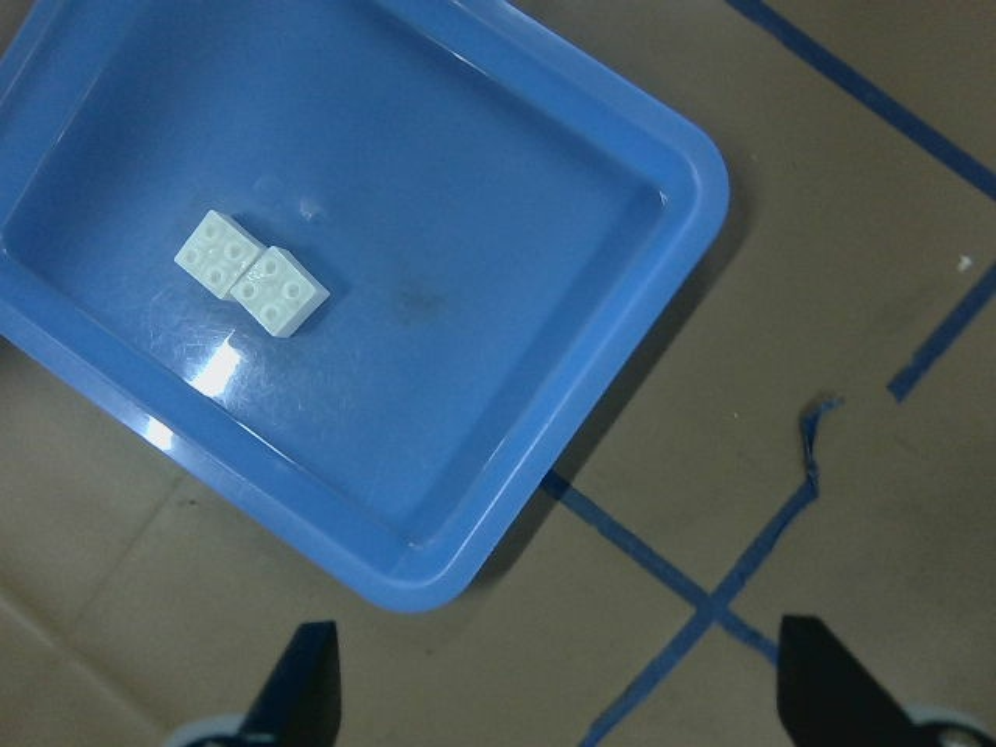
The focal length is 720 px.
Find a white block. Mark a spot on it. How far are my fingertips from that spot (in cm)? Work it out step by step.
Where the fingertips would meet: at (554, 634), depth ≈ 16.0 cm
White block: at (277, 291), depth ≈ 35.3 cm
Forward = object depth − fingertip depth = 35.3 − 16.0 = 19.3 cm
Right of the fingertips ≈ -12.1 cm
Down from the fingertips ≈ -9.7 cm
Total distance = √(forward² + right² + down²) = √(19.3² + (-12.1)² + (-9.7)²) = 24.8 cm
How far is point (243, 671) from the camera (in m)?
0.382
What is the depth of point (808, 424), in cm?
34.5
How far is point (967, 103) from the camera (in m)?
0.333
